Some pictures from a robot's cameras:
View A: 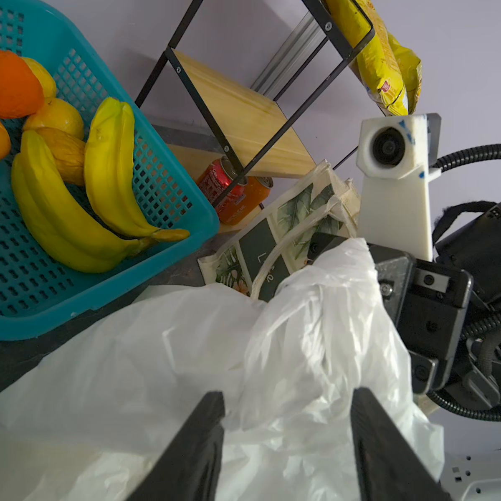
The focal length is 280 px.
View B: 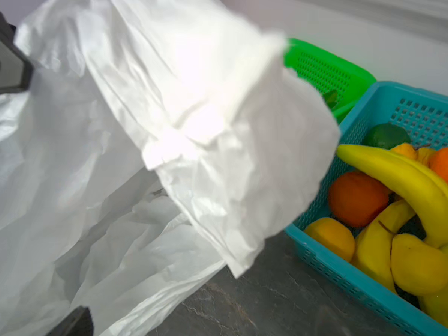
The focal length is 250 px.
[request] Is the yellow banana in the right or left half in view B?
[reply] right
